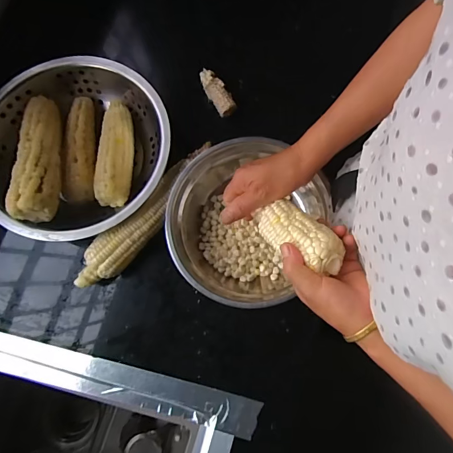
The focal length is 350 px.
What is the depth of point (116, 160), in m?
0.507
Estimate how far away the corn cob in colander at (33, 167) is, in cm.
49.6
